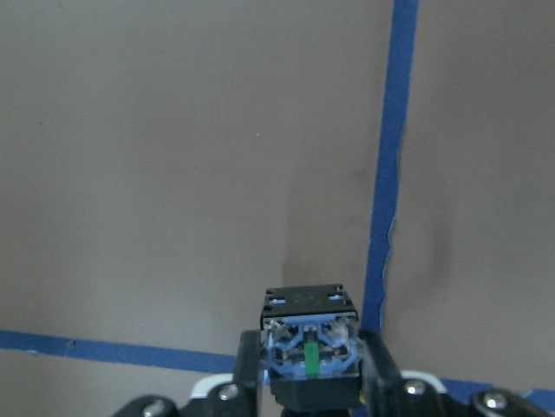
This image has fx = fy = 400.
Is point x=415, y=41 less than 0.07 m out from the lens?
no
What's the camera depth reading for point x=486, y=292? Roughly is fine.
0.17 m
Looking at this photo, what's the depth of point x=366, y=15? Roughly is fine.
0.16 m
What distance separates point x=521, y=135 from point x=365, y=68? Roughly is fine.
0.07 m
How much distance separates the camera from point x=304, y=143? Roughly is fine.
0.17 m
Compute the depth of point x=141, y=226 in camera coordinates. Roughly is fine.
0.18 m
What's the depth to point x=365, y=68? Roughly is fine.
0.16 m
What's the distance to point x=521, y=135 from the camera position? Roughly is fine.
0.16 m
